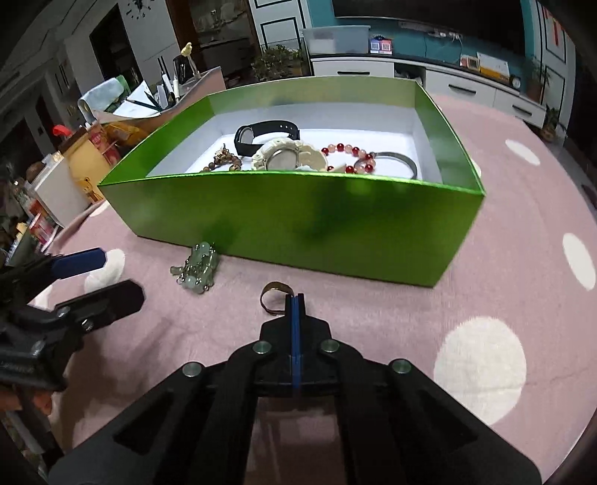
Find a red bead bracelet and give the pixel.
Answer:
(349, 157)

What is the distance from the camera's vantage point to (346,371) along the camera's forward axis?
66 millimetres

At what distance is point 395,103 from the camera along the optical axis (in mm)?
207

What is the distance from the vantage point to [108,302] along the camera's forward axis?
8.1cm

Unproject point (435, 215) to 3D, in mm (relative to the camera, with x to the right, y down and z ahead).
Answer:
(56, -11, 80)

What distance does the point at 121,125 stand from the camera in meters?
0.308

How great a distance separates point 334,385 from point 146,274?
6.97 inches

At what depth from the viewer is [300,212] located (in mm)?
104

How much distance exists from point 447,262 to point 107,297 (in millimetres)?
172

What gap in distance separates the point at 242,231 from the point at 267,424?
0.359 ft

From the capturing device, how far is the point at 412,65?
111.7 centimetres

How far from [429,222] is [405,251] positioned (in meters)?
0.023

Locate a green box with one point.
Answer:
(299, 216)

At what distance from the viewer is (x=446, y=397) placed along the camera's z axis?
48mm

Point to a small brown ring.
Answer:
(272, 299)

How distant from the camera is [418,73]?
1181mm

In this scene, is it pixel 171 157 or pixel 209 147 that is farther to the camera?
pixel 209 147

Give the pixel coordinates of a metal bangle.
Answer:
(401, 159)

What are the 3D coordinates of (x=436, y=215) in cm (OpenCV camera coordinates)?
(5.7, -1.1, 7.9)

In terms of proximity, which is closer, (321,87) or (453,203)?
(453,203)

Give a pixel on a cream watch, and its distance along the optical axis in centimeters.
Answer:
(289, 157), 18.8 centimeters

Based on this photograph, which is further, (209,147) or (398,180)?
(209,147)
